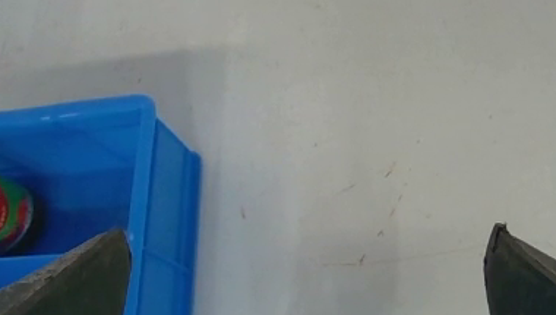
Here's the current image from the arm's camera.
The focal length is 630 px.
Q1. Need depth of the surface at (190, 24) from the camera.
A. 102.1 cm B. 50.5 cm
A1. B. 50.5 cm

Q2. Roughly how far is the surface at (27, 40) from the surface at (499, 249) in the actual scene?
A. 49.9 cm B. 129.4 cm C. 80.4 cm D. 31.0 cm
A2. A. 49.9 cm

Q3. the depth at the surface at (512, 24)?
A. 24.6 cm B. 14.1 cm C. 75.0 cm D. 42.9 cm
A3. D. 42.9 cm

Q4. Compute the depth of the surface at (499, 249) in camera coordinates.
A. 33.7 cm B. 21.5 cm C. 13.7 cm D. 8.7 cm
A4. C. 13.7 cm

